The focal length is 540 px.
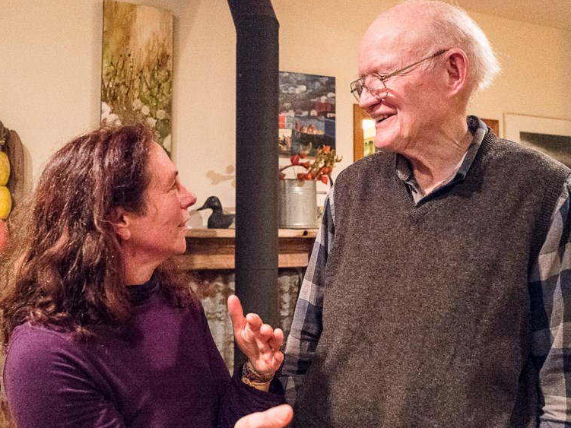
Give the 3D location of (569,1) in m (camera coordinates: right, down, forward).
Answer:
(1.37, -1.02, 2.62)

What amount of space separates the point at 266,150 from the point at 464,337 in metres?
1.19

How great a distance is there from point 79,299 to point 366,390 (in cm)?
49

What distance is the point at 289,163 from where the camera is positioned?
2.45m

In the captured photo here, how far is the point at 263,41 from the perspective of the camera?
6.31ft

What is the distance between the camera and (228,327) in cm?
224

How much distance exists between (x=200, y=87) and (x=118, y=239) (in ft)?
4.87

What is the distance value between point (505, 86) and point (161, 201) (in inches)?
97.5

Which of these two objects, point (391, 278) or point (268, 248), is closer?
point (391, 278)

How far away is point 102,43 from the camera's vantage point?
2085 mm

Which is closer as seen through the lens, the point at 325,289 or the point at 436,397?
the point at 436,397

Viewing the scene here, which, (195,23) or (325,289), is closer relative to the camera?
(325,289)

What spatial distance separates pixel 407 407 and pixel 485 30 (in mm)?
2464

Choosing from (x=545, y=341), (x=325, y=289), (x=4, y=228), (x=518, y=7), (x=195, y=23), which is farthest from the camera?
(x=518, y=7)

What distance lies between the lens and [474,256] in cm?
85

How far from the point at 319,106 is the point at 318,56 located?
236mm

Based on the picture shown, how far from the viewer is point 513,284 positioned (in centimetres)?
82

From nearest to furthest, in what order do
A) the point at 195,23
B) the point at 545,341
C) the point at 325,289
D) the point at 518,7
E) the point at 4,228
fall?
the point at 545,341 < the point at 325,289 < the point at 4,228 < the point at 195,23 < the point at 518,7

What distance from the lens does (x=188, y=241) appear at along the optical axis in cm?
211

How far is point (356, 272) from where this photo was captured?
0.96m

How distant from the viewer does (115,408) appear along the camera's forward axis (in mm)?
837

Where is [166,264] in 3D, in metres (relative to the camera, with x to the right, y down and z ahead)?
(-0.24, 0.10, 1.07)

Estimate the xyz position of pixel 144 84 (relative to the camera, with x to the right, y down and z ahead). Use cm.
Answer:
(-55, -51, 213)
